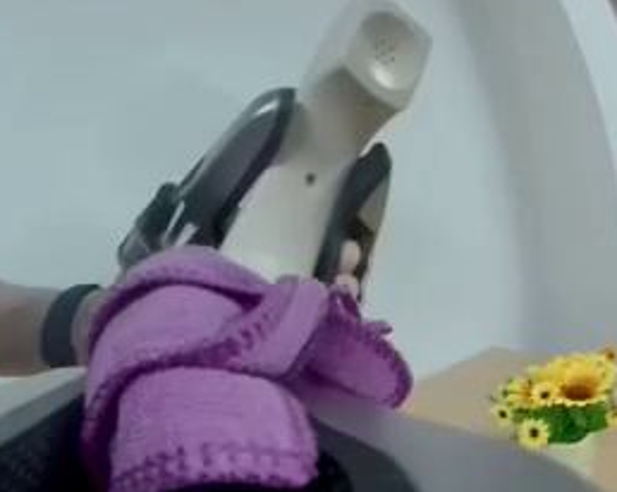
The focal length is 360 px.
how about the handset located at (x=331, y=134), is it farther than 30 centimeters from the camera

no

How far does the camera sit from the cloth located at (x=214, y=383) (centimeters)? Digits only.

7.4

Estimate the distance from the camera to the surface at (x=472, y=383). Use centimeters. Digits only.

84.7

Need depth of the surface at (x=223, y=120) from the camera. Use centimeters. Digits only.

65.5

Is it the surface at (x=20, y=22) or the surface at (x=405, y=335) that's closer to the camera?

surface at (x=20, y=22)

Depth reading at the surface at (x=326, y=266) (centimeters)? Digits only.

18.3

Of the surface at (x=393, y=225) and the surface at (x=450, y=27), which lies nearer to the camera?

surface at (x=393, y=225)

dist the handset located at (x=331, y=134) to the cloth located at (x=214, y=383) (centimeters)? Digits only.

12.7

